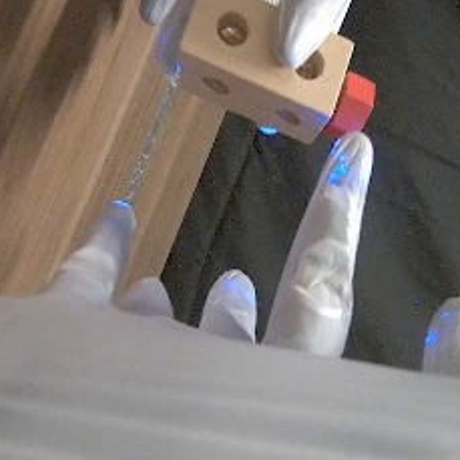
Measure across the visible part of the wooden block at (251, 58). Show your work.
Actual size ≈ 6.0 cm
Edge pixels: (187, 28), (336, 98)
Size in pixels = √((336 − 187)² + (98 − 28)²) = 165 px
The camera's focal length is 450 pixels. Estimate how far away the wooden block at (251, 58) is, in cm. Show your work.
Distance from the camera = focal length × actual size ÷ size in pixels = 450 × 6.0 ÷ 165 = 16.4 cm
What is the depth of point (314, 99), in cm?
16.8
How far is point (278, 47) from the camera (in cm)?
16.5
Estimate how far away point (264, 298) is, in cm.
65.6
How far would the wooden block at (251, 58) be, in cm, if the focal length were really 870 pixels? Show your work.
Distance from the camera = focal length × actual size ÷ size in pixels = 870 × 6.0 ÷ 165 = 31.6 cm
